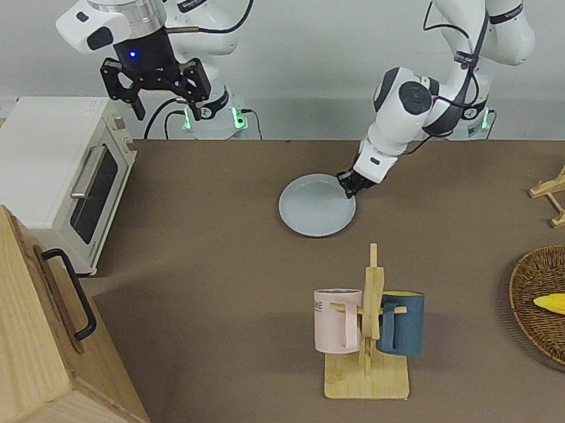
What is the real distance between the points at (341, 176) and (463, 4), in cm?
42.5
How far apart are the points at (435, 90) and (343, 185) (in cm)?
29.0
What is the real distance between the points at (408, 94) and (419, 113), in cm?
4.1
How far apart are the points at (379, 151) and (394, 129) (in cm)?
7.0
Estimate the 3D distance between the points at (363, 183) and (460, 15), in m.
0.41
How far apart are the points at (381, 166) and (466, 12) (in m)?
0.33
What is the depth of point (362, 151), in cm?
93.3
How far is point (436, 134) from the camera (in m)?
0.97
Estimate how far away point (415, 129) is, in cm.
86.8
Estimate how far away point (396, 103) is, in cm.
84.2
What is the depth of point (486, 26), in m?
0.88
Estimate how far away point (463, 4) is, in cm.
85.0
